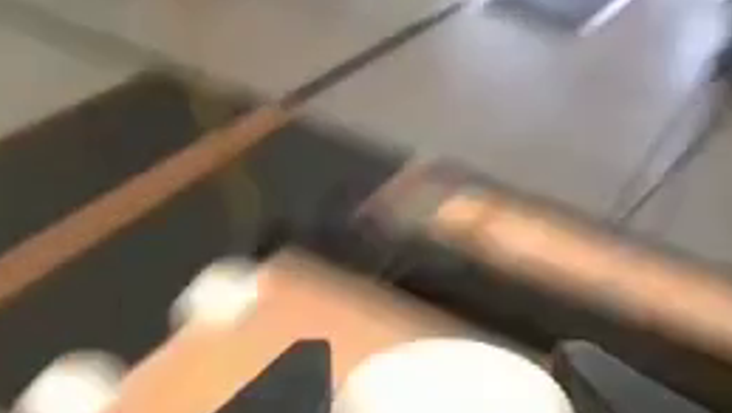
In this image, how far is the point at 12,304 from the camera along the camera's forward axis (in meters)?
1.914

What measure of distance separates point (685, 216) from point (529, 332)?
2104 millimetres

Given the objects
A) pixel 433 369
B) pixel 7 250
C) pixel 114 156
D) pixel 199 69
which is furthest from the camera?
pixel 199 69

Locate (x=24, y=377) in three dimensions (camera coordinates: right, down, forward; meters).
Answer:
(-0.656, 0.329, 1.733)

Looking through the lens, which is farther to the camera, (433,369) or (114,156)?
(114,156)

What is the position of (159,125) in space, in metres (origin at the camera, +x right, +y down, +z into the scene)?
(-0.602, -0.233, 2.669)

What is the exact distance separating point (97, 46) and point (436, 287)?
262.4 cm

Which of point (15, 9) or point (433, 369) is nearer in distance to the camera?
point (433, 369)

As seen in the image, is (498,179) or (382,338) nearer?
(382,338)

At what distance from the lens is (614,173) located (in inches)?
109.93

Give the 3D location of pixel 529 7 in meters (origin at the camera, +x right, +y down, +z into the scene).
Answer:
(0.705, -0.857, 3.990)

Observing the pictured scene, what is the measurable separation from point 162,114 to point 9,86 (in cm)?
47.7

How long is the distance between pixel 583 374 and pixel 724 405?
590mm

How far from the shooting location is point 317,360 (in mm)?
99

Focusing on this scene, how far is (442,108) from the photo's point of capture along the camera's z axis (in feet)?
9.909

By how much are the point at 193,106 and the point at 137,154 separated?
1.163ft

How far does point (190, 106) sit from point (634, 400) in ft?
9.160

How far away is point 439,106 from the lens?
3.038m

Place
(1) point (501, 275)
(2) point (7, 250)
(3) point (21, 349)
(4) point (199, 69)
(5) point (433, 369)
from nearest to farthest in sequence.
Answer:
(5) point (433, 369)
(1) point (501, 275)
(3) point (21, 349)
(2) point (7, 250)
(4) point (199, 69)

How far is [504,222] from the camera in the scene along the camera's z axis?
0.808 metres

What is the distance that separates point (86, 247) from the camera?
6.942 feet

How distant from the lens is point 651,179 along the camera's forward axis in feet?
9.130

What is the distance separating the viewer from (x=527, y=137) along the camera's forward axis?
292.0 cm
